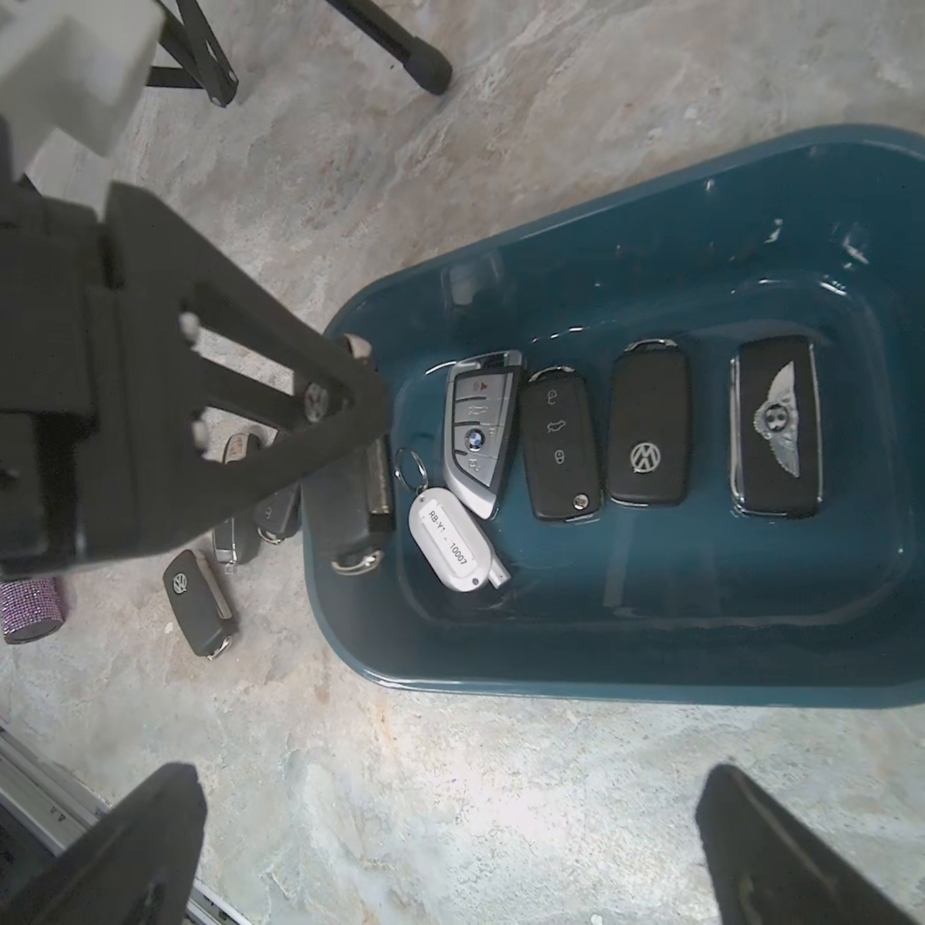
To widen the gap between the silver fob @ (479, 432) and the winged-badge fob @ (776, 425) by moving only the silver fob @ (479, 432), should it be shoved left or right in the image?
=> left
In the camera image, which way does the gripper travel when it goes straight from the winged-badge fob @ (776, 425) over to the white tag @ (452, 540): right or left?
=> left
